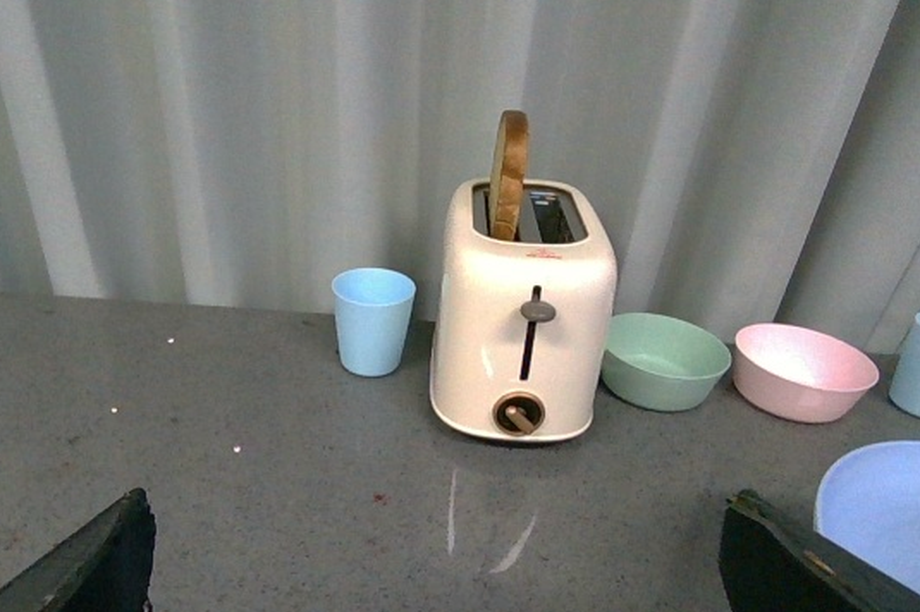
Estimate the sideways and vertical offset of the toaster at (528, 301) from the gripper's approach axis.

Move 10.1 cm to the right and 12.8 cm down.

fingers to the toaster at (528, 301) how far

It measures 39.6 cm.

